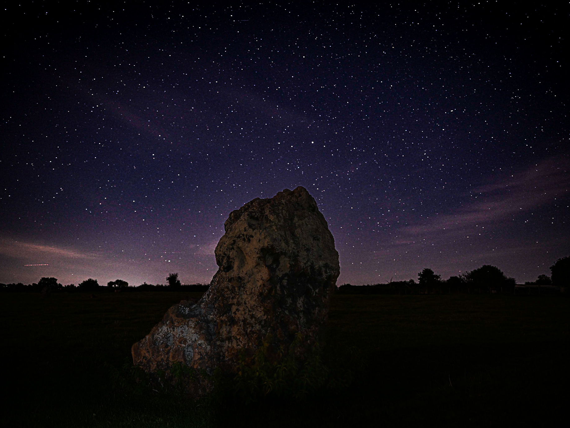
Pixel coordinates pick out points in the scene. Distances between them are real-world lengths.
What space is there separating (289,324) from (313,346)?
0.78 m

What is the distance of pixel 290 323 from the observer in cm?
828

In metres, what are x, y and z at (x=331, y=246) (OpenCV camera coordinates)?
(1.25, 0.86, 9.26)

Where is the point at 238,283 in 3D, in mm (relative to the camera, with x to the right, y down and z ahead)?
(-1156, 1713, 8608)

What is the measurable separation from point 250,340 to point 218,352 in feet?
2.84

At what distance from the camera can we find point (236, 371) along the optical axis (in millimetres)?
7951

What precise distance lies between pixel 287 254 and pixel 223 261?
173cm

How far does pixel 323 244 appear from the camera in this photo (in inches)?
359

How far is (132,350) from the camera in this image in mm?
8674

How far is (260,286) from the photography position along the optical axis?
327 inches

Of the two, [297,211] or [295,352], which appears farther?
[297,211]

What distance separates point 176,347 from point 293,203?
4.67 metres

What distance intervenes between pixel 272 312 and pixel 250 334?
718 millimetres

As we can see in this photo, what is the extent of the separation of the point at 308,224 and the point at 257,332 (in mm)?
2982

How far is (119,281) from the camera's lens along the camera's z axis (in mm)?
76950

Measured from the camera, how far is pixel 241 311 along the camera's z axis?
8342mm

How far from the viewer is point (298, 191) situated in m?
9.95

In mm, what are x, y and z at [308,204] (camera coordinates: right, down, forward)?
(670, -267, 9767)

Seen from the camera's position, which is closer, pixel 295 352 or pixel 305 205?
pixel 295 352

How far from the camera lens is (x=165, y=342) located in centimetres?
850
